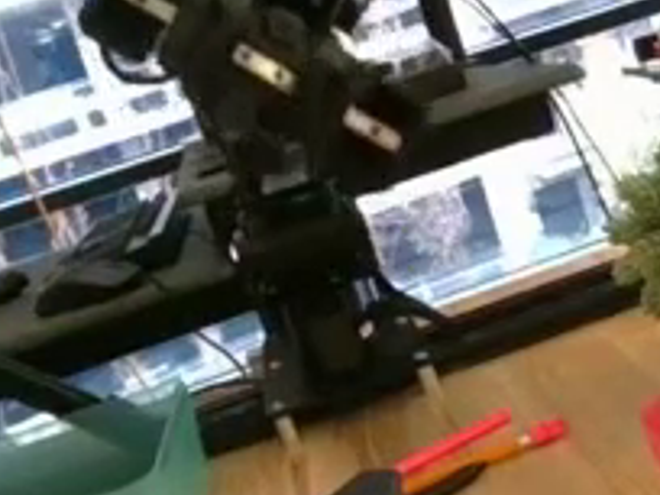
If you measured straight from the spot at (x=422, y=124) to the spot at (x=412, y=415) with a ruler, what would you get? (Unit: millimetres) Just the number.
=> 198
Say how far the spot at (x=253, y=189) is from the spot at (x=296, y=354). (Unit: millimetres) Just the number.
=> 138
What's the camera's distance to the spot at (x=253, y=189)? (Unit: millimetres) Just the number.
=> 702
For this image, determine the depth of the spot at (x=451, y=409). (Unit: millimetres) Just the number.
=> 680
